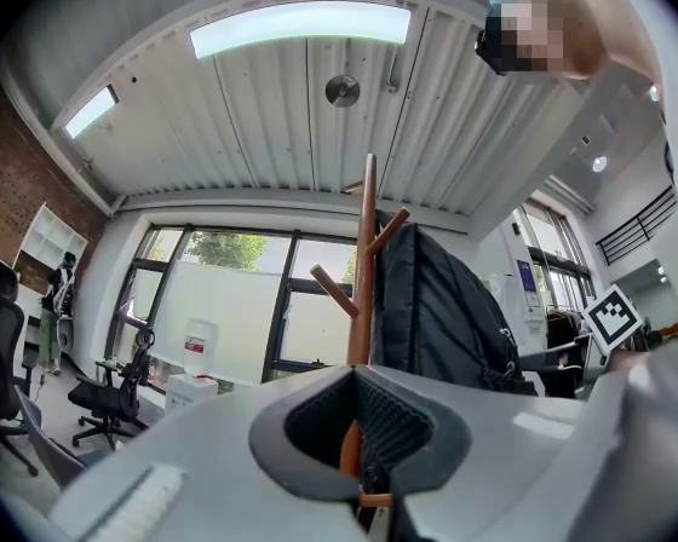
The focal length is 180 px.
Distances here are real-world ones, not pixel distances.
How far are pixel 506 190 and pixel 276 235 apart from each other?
2722 mm

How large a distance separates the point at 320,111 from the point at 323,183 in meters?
0.788

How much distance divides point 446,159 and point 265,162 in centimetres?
183.4

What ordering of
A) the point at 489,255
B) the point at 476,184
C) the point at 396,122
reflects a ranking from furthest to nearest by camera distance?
the point at 489,255 > the point at 476,184 > the point at 396,122

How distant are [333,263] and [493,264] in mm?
2063

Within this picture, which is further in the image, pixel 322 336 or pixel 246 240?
pixel 246 240

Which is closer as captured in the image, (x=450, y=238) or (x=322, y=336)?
(x=322, y=336)

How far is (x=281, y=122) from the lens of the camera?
4.453ft

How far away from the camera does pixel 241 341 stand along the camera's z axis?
5.768ft

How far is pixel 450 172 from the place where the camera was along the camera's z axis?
156.9 cm

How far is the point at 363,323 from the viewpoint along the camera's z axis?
25.4 centimetres

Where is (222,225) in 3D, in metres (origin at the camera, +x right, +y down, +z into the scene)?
(-1.634, -0.639, 2.331)

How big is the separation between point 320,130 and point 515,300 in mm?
2407

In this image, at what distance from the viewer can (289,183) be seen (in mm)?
2004

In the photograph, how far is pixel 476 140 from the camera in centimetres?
119.8

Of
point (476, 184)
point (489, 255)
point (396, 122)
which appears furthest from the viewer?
point (489, 255)

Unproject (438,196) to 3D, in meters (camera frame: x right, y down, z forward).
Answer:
(1.158, -0.894, 1.893)

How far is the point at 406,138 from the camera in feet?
4.500

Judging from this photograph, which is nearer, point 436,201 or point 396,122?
point 396,122

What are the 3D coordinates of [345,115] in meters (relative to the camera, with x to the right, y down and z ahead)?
(0.030, -1.299, 1.271)

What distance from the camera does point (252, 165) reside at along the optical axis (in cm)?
178.1

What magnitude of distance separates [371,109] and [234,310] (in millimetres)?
2343

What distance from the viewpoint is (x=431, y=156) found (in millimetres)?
1476
